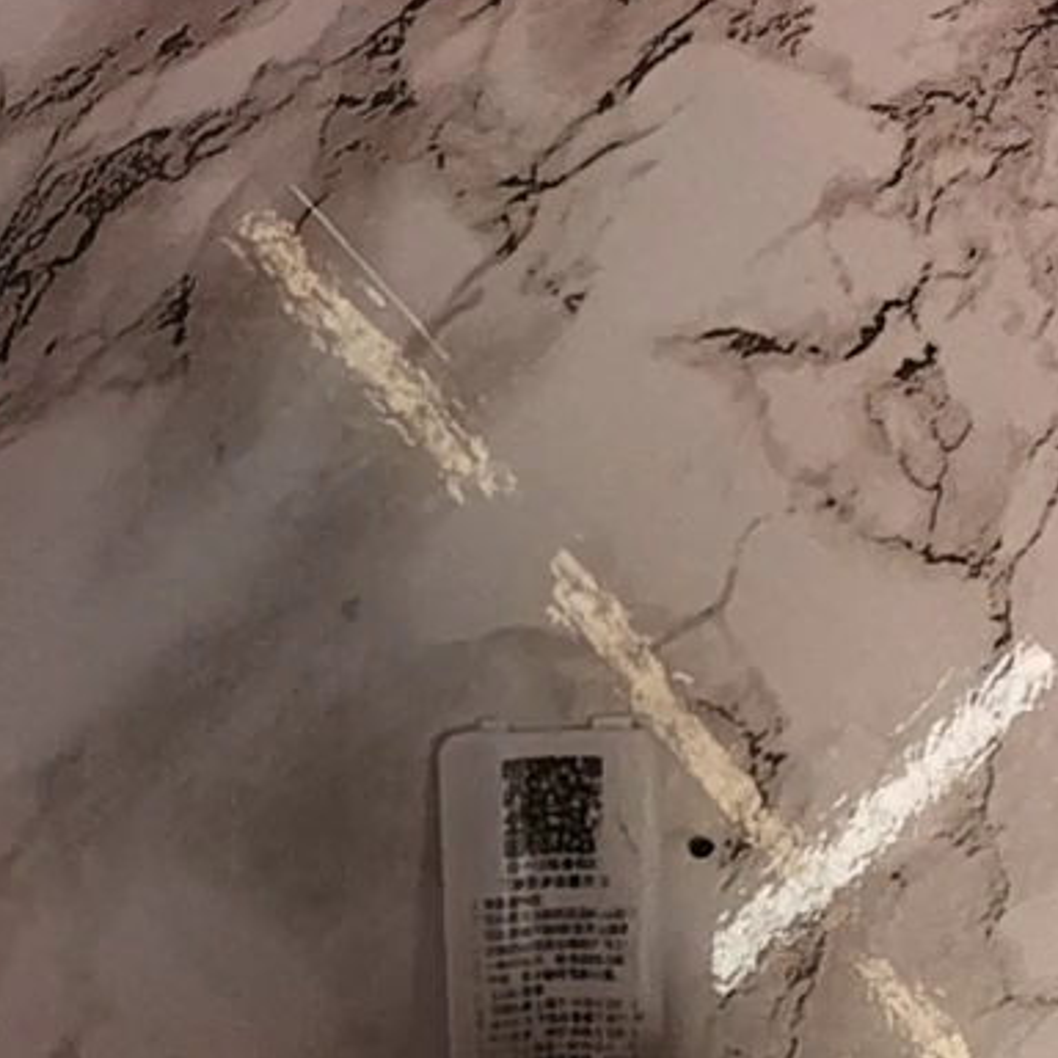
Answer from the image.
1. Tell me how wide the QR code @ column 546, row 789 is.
Just about 0.4 inches.
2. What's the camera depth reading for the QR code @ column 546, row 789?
Estimated at 3.9 inches.
